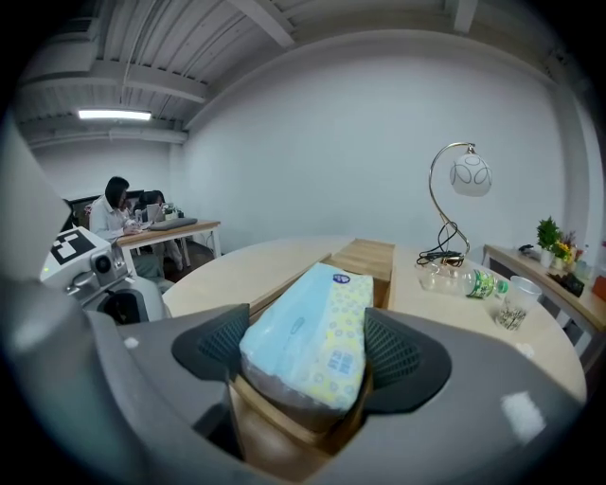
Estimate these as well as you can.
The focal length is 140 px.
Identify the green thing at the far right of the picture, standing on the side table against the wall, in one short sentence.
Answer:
It is a leafy potted plant.
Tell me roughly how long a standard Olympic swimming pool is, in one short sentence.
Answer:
A standard Olympic swimming pool is 50 metres long.
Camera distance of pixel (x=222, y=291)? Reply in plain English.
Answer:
In camera coordinates, pixel (x=222, y=291) has a depth of 26.7 cm.
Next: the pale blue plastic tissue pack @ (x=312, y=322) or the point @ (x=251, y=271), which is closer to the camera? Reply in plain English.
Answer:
When the pale blue plastic tissue pack @ (x=312, y=322) and the point @ (x=251, y=271) are compared by distance to the camera, the closer is the pale blue plastic tissue pack.
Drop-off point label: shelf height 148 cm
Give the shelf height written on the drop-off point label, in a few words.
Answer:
148 cm
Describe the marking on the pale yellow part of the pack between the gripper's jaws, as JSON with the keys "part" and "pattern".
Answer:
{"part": "pale yellow side of the pack", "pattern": "small repeated floral or round motifs"}
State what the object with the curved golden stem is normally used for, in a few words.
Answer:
Lighting up a space
